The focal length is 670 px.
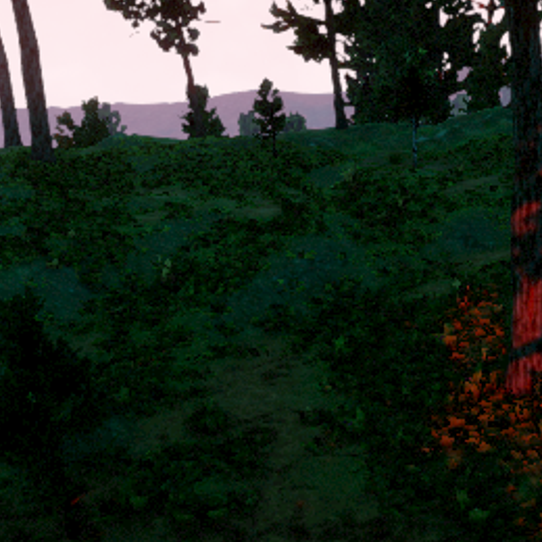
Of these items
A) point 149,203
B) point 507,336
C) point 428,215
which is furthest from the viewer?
point 149,203

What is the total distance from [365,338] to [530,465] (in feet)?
20.4

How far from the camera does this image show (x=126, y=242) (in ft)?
71.8

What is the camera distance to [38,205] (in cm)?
2560

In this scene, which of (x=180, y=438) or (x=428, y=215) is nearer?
(x=180, y=438)

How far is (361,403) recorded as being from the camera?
12.4m

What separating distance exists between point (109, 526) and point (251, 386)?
5094 mm

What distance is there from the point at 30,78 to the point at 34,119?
171 cm

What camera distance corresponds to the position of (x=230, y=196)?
27552mm

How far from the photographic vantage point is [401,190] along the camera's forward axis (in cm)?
2491

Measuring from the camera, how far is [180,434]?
12.6m

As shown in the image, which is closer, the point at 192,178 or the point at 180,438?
the point at 180,438

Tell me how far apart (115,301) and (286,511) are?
36.2 ft

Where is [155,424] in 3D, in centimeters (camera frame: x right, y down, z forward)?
(-221, 305, 1311)

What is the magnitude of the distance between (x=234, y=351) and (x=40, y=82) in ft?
68.6

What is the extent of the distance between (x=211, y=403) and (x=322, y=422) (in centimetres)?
221

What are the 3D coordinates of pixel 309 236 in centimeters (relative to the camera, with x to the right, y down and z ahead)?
(125, -93, 2032)

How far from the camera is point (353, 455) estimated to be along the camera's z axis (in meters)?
10.7

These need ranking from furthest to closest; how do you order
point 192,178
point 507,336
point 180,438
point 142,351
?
1. point 192,178
2. point 142,351
3. point 507,336
4. point 180,438

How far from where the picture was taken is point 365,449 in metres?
10.7

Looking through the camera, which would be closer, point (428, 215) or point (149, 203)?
point (428, 215)

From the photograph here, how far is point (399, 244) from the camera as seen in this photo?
20.3 m

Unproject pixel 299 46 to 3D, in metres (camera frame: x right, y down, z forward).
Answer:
(2.00, -13.29, 42.81)
